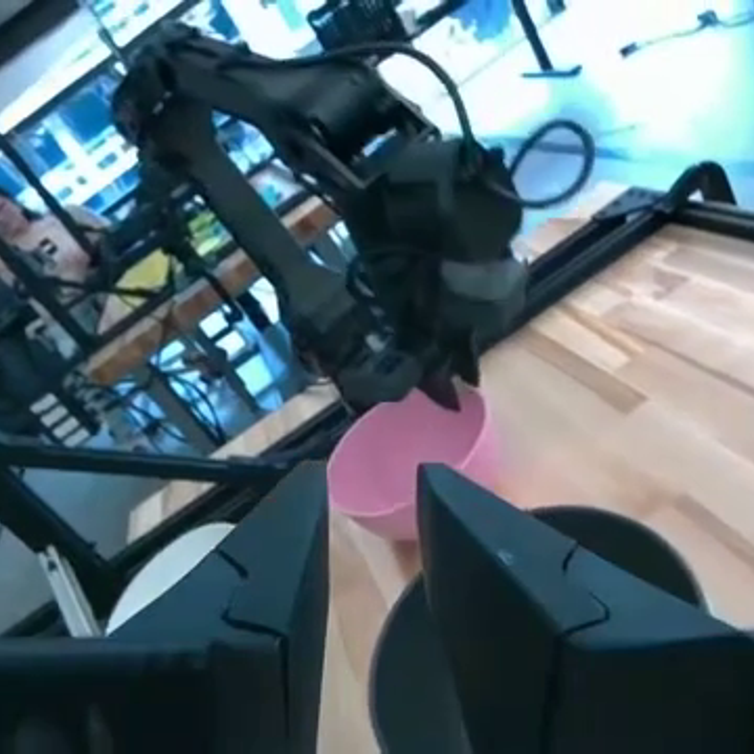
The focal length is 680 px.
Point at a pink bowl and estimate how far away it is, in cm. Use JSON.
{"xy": [407, 432], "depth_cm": 61.2}
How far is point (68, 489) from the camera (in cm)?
77.1
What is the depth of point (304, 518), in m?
0.082
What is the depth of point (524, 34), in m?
4.495
